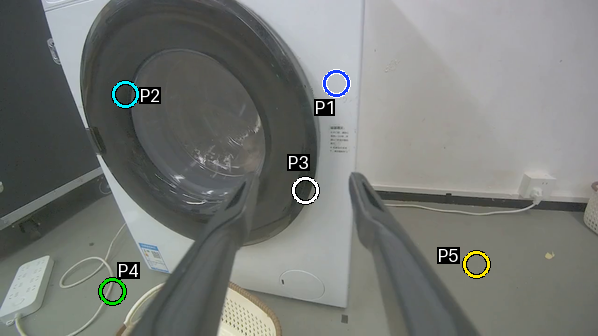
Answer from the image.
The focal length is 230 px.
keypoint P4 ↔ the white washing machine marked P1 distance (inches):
34
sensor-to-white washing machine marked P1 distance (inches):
14
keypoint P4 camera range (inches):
27
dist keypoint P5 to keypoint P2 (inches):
41
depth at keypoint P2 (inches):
18
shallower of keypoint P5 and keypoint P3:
keypoint P3
